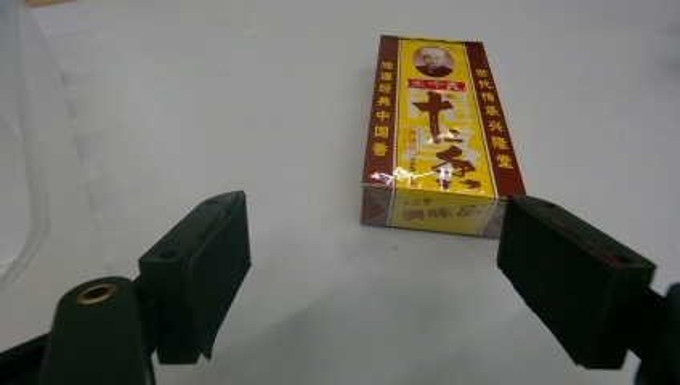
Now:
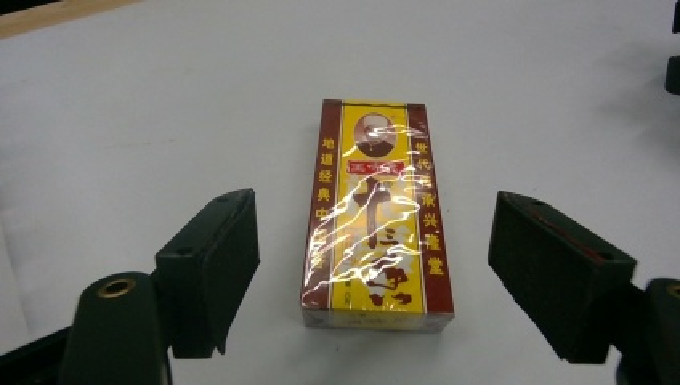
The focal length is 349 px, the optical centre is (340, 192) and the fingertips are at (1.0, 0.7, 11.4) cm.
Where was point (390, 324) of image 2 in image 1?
[454, 220]
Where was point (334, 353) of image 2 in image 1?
[391, 252]
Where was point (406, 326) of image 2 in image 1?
[471, 223]
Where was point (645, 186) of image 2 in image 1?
out of view
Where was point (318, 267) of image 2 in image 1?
[380, 154]
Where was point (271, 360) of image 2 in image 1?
[325, 252]
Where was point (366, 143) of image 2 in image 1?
[425, 67]
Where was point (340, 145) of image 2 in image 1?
[399, 67]
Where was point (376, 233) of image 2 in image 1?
[439, 132]
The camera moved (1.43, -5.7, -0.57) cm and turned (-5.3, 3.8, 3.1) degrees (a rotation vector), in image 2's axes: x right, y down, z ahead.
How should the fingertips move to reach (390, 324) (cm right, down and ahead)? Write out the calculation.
In image 1: (454, 220)
Lens distortion: small
With the camera's turn undone = (454, 220) rotated by (5.3, -3.8, -3.1) degrees = (429, 182)
Disparity in y = 182 - 324 = -142 px
Pixels from centre = 182 - 192 = -10 px
Depth = (focal length × move down - pixels from centre × move ahead) / disparity = (349 × (-5.7) - (-10) × (-0.57)) / (-142) = (-1989.3 - 5.7) / (-142) = -1995 / (-142) = 14.0 cm
Right of the camera = (x - centre x) × depth / focal length = (390 - 340) × 14.0 / 349 = 2.0 cm
Down from the camera = (y - centre y) × depth / focal length = (324 - 192) × 14.0 / 349 = 5.3 cm
From the fingertips = (right, down, depth) - fingertips = (2.0, 5.3, 14.0) - (1.0, 0.7, 11.4) = (1.0, 4.6, 2.6) cm
Between the fingers? no
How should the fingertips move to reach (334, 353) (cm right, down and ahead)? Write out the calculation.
In image 1: (391, 252)
Lens distortion: small
With the camera's turn undone = (391, 252) rotated by (5.3, -3.8, -3.1) degrees = (369, 217)
Disparity in y = 217 - 353 = -136 px
Pixels from centre = 217 - 192 = 25 px
Depth = (focal length × move down - pixels from centre × move ahead) / disparity = (349 × (-5.7) - 25 × (-0.57)) / (-136) = (-1989.3 - (-14.25)) / (-136) = -1975.05 / (-136) = 14.5 cm
Right of the camera = (x - centre x) × depth / focal length = (334 - 340) × 14.5 / 349 = -0.2 cm
Down from the camera = (y - centre y) × depth / focal length = (353 - 192) × 14.5 / 349 = 6.7 cm
From the fingertips = (right, down, depth) - fingertips = (-0.2, 6.7, 14.5) - (1.0, 0.7, 11.4) = (-1.2, 6.0, 3.1) cm
Between the fingers? no
